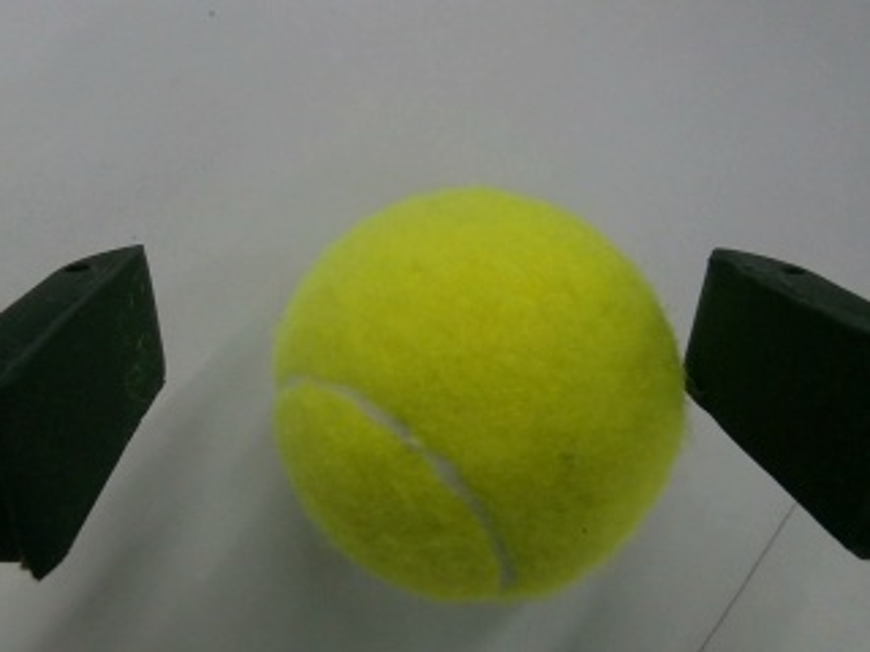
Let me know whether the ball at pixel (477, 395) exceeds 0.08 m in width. Nope
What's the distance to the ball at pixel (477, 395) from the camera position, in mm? 70 mm
